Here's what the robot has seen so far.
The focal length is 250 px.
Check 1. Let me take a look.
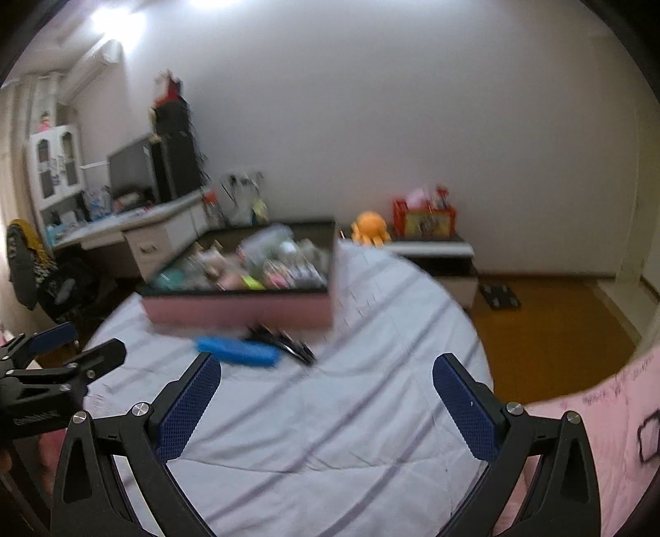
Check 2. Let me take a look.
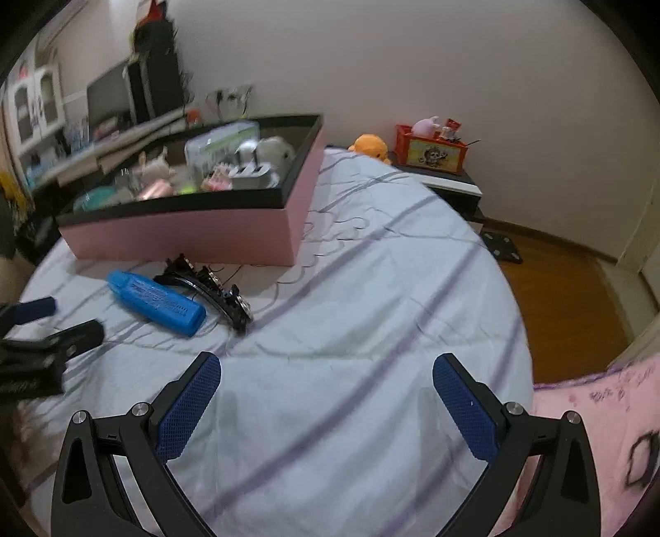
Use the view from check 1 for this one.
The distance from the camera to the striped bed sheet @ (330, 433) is 0.176 m.
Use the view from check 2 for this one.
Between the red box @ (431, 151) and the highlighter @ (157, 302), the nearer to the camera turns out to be the highlighter.
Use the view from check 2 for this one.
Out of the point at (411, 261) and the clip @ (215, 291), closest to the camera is the clip @ (215, 291).
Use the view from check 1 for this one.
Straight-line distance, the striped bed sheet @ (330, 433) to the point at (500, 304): 1.540 m.
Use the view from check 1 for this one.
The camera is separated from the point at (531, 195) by 1.199 m.
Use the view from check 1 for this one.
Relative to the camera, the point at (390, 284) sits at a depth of 0.348 m.
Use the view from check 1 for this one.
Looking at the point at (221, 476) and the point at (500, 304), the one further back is the point at (500, 304).
